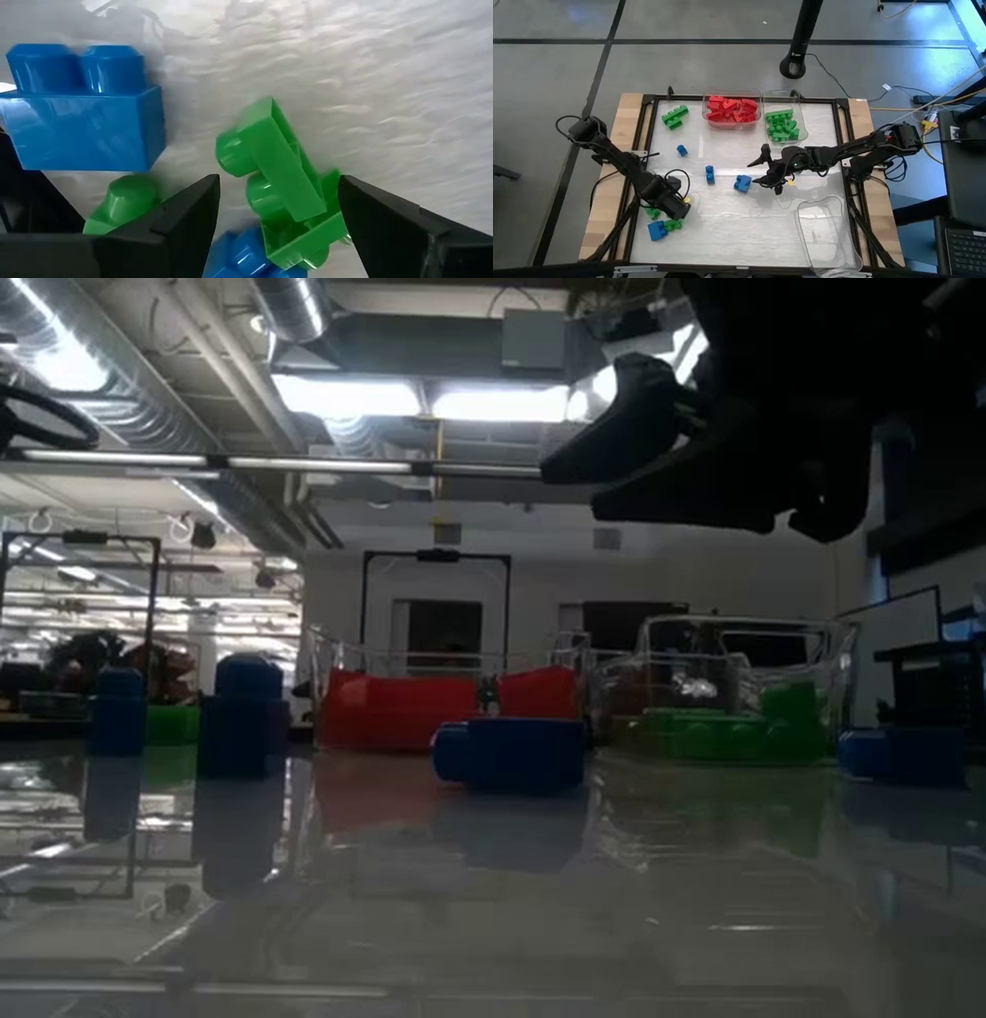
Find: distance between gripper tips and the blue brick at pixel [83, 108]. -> About 8.6 centimeters straight-line.
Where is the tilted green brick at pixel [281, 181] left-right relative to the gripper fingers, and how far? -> It's 0.5 centimeters to the right.
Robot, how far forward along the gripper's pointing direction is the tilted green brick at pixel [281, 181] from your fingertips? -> That'd be 0.7 centimeters.
